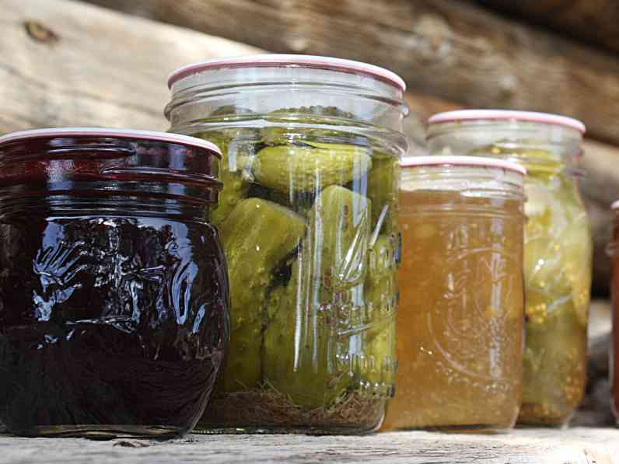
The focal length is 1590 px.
lens-to-whole pickle in jar at pixel (253,279) distance: 0.557 metres.
the red jar lid at pixel (285,64) z-depth: 0.569 metres.
the red jar lid at pixel (285,64) len: 0.082 metres.
estimated depth of the tall glass jar at pixel (302,234): 0.558 metres.
